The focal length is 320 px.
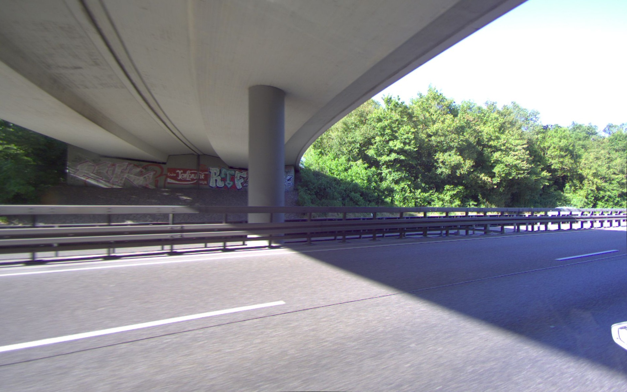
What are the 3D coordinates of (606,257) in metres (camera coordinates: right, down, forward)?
(7.74, 1.51, 8.56)

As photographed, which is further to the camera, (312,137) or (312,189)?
(312,189)

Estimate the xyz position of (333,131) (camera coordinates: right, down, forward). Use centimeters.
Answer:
(209, -755, 3792)

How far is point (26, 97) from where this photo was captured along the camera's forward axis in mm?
12321

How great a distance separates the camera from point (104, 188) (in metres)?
24.9

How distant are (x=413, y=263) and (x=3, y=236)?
8332mm

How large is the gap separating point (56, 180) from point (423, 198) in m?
35.1

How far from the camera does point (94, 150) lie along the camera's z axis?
2552cm

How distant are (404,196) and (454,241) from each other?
26117mm

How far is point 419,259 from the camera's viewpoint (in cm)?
763

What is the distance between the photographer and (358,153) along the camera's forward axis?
131 feet

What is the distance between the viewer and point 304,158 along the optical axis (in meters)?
37.0

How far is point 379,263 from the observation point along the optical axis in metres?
7.23

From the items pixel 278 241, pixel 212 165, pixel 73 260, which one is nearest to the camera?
pixel 73 260

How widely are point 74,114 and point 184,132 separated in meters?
7.82

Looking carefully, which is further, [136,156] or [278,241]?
[136,156]

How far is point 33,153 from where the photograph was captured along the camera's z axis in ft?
79.4

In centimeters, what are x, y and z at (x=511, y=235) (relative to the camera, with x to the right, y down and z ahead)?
(798, 144, 1310)

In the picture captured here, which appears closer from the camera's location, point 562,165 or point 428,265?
point 428,265

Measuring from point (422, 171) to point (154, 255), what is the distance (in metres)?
38.3

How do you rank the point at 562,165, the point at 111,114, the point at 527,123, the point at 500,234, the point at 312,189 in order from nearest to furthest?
the point at 500,234, the point at 111,114, the point at 312,189, the point at 527,123, the point at 562,165

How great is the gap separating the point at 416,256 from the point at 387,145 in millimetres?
29469

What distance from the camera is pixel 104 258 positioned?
7.02 m
